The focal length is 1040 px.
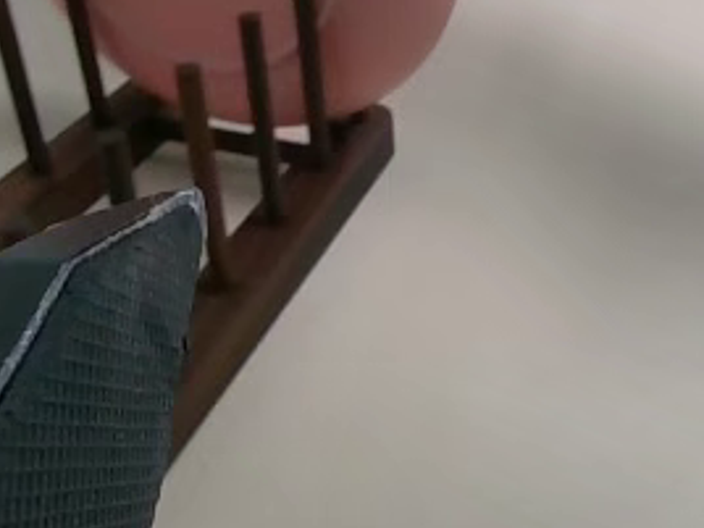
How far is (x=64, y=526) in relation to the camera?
0.07 metres

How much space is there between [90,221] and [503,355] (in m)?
0.23

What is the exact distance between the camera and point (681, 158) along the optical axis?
38.2 centimetres

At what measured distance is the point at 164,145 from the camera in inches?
15.78

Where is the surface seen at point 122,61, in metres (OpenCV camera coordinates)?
(-0.084, -0.075, 0.388)

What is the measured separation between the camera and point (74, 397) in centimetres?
7.7

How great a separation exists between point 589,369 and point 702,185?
0.353 feet

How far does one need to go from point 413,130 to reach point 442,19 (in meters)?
0.07

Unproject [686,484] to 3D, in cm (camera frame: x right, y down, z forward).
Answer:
(8.6, 5.7, 26.6)

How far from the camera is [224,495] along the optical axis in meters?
0.28

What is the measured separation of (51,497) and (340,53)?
0.29 m

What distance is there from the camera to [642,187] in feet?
1.21

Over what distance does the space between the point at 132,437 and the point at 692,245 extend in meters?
0.29

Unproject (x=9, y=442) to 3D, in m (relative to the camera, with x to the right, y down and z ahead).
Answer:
(-0.021, 0.011, 0.069)

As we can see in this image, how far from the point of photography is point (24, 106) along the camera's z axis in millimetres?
350

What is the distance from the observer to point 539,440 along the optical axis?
0.28 metres

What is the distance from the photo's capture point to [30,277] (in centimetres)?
7.8

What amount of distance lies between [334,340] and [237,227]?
55 mm
